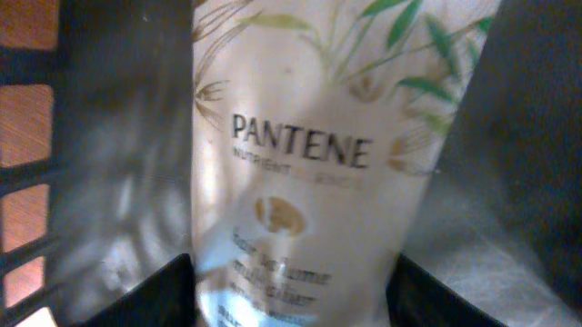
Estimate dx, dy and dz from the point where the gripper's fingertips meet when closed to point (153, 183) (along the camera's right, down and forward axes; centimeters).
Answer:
(-5.0, -2.7, 1.3)

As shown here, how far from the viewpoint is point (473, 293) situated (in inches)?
3.63

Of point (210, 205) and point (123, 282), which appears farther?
point (123, 282)

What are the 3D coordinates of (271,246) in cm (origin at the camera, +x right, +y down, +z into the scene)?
(-0.5, 2.0, 7.0)

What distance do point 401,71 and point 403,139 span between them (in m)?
0.014

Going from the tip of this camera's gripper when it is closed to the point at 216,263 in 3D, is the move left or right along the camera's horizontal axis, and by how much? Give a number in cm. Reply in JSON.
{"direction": "left", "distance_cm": 1.8}

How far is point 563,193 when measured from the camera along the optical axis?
0.075 m

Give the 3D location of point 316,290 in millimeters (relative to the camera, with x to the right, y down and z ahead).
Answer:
(6, 31, 73)

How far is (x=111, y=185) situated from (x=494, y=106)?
0.413ft

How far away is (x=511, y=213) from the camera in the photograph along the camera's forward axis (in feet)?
0.264

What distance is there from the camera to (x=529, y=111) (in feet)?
0.232

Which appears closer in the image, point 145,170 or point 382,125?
point 382,125

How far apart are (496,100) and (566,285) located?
59 mm

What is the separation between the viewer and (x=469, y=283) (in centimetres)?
9.1

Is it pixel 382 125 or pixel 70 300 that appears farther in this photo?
pixel 70 300

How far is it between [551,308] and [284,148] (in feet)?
0.310

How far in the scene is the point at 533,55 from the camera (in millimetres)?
66

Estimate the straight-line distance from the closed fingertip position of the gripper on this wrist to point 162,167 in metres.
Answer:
0.056

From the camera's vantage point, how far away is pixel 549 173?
74 millimetres

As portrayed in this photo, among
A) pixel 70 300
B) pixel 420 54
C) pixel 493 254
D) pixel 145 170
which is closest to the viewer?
pixel 420 54

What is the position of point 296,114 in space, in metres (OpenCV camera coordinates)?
(0.001, -0.010, 0.062)

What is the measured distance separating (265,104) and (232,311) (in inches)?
2.13

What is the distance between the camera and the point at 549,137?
2.82 inches

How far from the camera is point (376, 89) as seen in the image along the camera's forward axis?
0.061 m

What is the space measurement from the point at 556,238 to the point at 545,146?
1.07 inches

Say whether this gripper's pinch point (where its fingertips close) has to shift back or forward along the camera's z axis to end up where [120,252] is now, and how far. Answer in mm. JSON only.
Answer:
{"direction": "forward", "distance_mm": 31}

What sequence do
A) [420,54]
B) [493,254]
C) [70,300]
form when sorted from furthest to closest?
[70,300], [493,254], [420,54]
